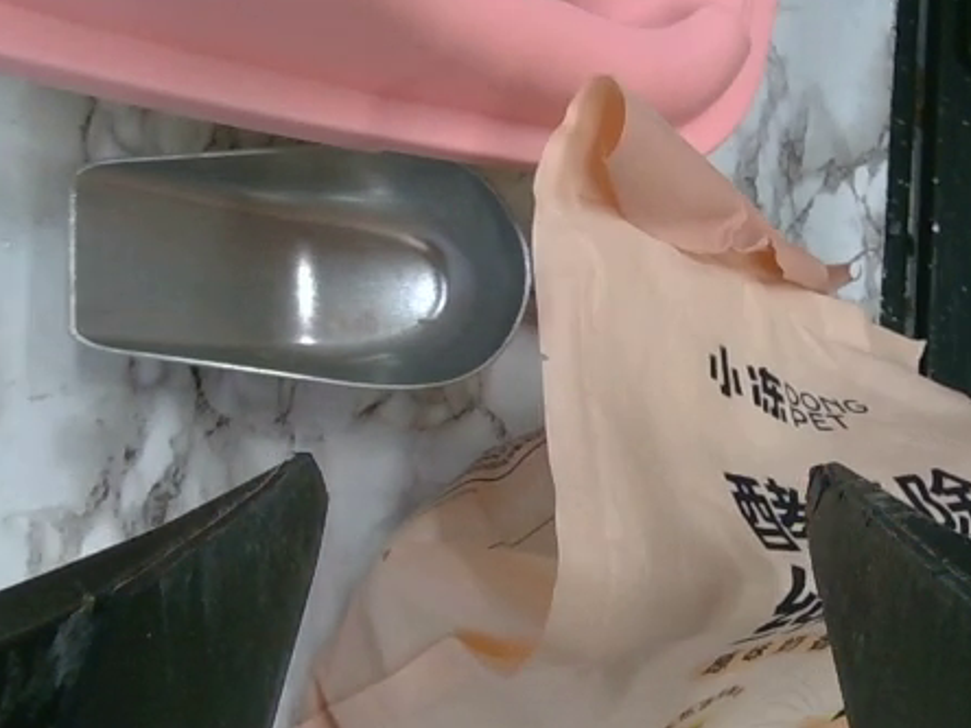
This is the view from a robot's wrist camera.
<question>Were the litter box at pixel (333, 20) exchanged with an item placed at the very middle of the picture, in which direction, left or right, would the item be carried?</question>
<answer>left</answer>
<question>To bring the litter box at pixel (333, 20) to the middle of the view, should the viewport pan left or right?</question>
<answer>left</answer>
